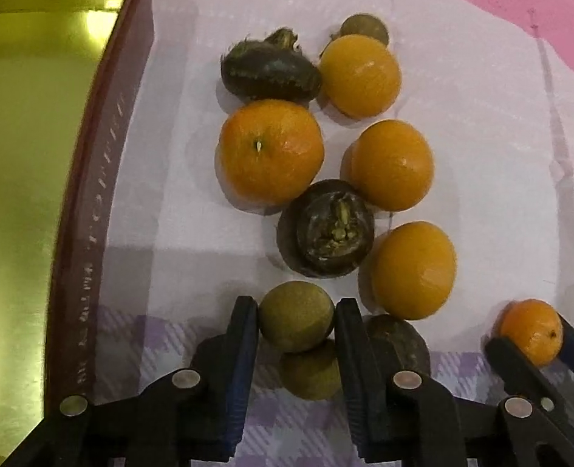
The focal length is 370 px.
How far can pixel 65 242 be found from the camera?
0.09 metres

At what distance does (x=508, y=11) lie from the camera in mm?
230

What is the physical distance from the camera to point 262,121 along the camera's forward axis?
128 mm

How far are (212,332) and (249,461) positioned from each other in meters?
0.06

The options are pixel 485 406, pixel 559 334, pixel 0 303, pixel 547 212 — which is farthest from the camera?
pixel 547 212

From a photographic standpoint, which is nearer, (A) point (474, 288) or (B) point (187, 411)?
(B) point (187, 411)

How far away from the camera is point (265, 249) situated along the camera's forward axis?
0.509 feet

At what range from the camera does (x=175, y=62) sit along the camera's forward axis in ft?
0.52

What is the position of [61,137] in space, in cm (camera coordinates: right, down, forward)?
(-10.0, -4.1, 14.0)

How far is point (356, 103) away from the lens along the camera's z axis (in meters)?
0.15

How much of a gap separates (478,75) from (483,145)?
0.05m

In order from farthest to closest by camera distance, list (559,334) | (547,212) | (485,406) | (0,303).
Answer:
(547,212) → (559,334) → (0,303) → (485,406)

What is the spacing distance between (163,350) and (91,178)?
0.07 meters

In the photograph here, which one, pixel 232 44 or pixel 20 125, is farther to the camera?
pixel 232 44

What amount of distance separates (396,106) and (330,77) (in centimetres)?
5.0

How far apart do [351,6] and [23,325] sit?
0.24 m

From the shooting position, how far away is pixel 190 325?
0.14m

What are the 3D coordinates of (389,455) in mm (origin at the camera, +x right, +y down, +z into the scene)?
(22, 48, 68)

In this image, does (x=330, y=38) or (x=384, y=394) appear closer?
(x=384, y=394)

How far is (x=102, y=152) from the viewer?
0.387 feet

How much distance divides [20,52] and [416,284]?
215mm

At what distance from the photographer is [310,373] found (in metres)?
0.12

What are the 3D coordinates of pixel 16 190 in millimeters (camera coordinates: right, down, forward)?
(-119, -17, 132)
